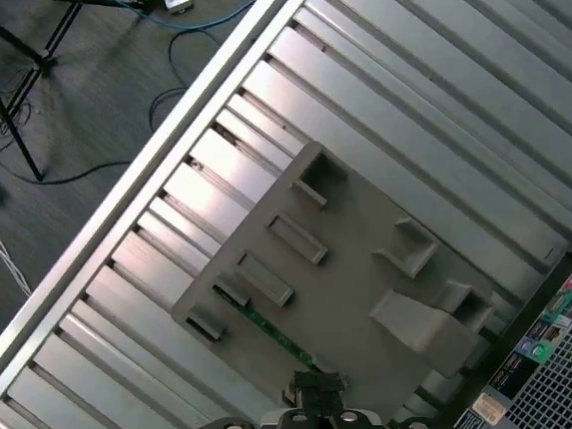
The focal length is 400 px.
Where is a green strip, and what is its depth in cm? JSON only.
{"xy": [268, 327], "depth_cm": 33.9}
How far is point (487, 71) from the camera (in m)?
0.361
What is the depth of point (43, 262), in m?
1.193
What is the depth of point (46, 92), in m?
1.186
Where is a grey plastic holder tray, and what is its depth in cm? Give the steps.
Pixel: (325, 244)
Endpoints: (240, 225), (424, 377)
Size in pixels = √((424 − 240)² + (377 − 225)²) = 239 px
Real size ≈ 21.5 cm
Distance from the camera = focal length × real size ÷ size in pixels = 400 × 21.5 ÷ 239 = 36.0 cm
